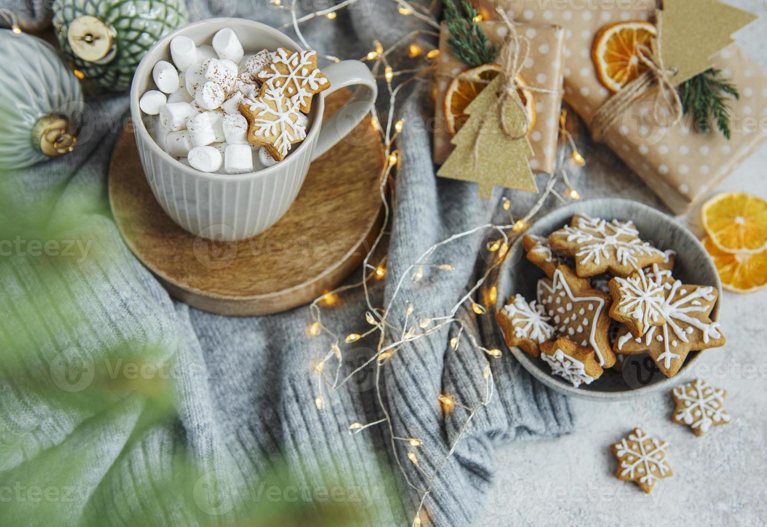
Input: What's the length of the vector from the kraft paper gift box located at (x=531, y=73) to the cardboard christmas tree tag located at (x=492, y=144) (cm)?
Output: approx 4.7 cm
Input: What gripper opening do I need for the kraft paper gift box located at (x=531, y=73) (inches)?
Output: 2.9 in wide.
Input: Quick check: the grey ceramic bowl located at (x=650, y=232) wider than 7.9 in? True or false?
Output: False
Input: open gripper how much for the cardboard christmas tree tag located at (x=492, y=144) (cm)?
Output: Maybe 4.7 cm.
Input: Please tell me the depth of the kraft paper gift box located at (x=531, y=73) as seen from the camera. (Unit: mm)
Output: It's about 556 mm away.
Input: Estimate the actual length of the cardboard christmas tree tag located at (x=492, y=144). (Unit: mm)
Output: About 71 mm.
